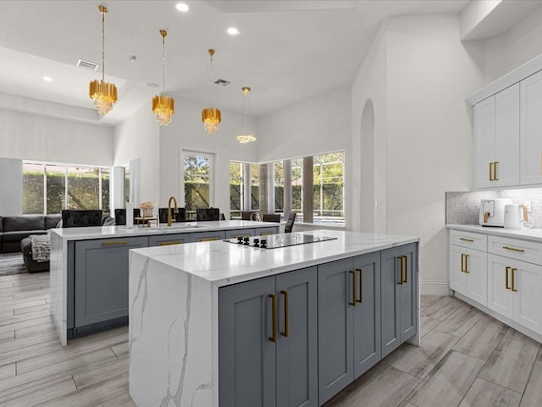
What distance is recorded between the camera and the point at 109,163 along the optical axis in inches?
357

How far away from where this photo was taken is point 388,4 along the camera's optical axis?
11.9 feet

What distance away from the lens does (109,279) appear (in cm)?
278

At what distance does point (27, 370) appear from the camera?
2.17 metres

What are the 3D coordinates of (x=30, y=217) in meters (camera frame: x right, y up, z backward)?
(-5.89, -0.35, -7.56)

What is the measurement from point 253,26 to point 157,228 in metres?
2.93

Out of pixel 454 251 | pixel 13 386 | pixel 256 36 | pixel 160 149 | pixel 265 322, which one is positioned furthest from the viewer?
pixel 160 149

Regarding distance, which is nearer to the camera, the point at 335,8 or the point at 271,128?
the point at 335,8

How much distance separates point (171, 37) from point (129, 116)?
14.5 feet

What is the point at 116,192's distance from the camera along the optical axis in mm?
8855

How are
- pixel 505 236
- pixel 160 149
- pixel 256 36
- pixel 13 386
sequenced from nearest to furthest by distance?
pixel 13 386 < pixel 505 236 < pixel 256 36 < pixel 160 149

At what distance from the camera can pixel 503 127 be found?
3.26 meters

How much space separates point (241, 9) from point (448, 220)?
144 inches

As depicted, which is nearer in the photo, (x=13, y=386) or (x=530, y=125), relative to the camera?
(x=13, y=386)

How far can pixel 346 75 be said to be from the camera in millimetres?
5680

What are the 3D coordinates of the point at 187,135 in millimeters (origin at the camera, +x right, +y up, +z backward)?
(-1892, 1528, -6943)

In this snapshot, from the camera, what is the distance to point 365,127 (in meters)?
5.26

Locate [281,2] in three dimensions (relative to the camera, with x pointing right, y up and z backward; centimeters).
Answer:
(13, 247, -376)

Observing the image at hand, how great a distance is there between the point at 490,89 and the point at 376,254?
8.94ft

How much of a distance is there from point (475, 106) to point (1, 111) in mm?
9845

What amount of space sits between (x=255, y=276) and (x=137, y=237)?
6.76ft

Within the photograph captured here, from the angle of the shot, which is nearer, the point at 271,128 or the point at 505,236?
the point at 505,236

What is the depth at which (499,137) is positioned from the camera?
3321 millimetres
